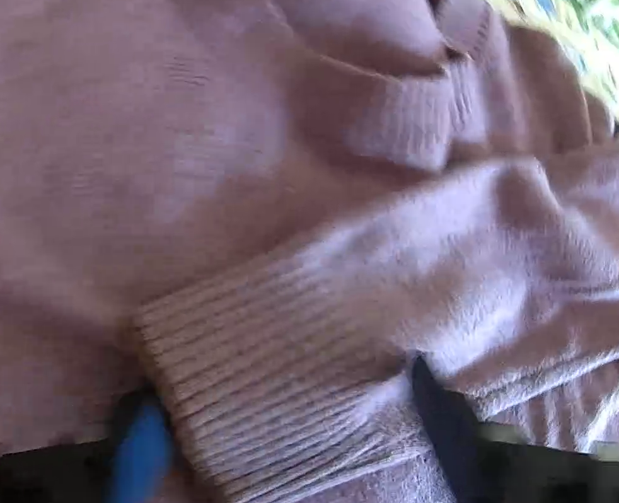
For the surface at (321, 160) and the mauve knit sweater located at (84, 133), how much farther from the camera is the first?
1.1 inches.
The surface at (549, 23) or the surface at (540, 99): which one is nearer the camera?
The surface at (540, 99).
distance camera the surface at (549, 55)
7.1 inches.
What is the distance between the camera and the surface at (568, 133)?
7.2 inches.
